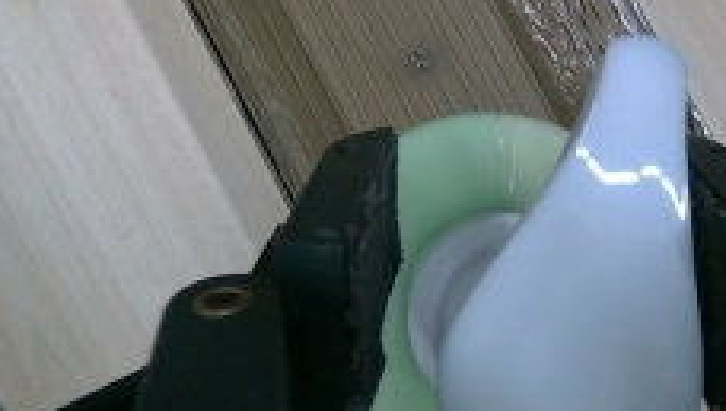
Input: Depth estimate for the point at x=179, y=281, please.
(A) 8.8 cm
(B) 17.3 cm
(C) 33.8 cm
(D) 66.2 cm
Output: (C)
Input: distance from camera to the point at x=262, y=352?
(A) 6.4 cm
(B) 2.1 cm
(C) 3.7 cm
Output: (A)
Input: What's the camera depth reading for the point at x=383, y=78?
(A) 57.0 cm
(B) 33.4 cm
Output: (B)
